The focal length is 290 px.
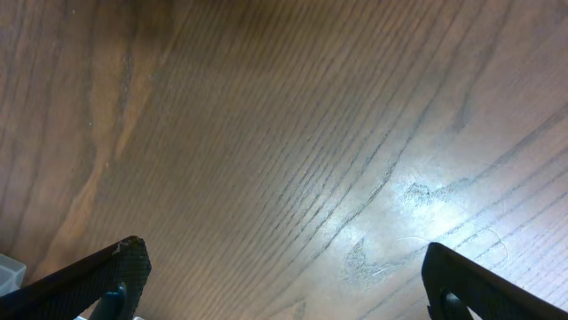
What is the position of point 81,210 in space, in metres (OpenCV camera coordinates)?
(-0.157, 0.040, 0.223)

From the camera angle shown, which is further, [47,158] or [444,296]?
[47,158]

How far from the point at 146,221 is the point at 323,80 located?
0.168 metres

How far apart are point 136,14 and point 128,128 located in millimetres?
73

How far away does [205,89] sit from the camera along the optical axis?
18.4 cm

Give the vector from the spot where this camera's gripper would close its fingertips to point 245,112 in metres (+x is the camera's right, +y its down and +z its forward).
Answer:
(-0.023, -0.065, 0.092)

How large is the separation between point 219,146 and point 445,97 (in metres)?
0.147

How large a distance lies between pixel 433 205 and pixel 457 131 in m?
0.054

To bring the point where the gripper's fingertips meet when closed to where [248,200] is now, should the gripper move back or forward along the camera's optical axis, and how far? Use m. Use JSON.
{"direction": "forward", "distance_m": 0.114}

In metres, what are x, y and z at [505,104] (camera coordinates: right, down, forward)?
(0.136, -0.033, 0.174)

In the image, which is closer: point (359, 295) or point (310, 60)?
point (310, 60)

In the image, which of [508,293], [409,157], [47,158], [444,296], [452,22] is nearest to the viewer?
[508,293]

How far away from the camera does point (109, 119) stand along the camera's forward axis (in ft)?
0.642

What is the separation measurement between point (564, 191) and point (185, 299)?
0.294m

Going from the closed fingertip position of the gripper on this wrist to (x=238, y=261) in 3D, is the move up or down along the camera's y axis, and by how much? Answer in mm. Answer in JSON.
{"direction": "down", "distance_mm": 47}

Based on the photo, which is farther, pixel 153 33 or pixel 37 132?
pixel 37 132

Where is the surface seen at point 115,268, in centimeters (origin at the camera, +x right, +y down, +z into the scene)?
(-4.6, 3.0, 8.0)

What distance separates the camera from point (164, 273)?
0.783ft

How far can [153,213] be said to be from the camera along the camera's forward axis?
219mm

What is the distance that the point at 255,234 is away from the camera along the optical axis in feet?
0.718

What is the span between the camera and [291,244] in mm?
219

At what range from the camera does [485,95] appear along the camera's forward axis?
0.567ft

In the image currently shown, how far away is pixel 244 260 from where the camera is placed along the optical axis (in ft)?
0.749

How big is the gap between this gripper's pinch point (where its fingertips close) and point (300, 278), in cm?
14.9

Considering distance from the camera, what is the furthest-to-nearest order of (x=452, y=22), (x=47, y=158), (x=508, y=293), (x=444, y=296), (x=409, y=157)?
(x=47, y=158)
(x=409, y=157)
(x=452, y=22)
(x=444, y=296)
(x=508, y=293)

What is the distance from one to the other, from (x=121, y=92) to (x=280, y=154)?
11.3 cm

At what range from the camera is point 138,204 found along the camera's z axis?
0.217m
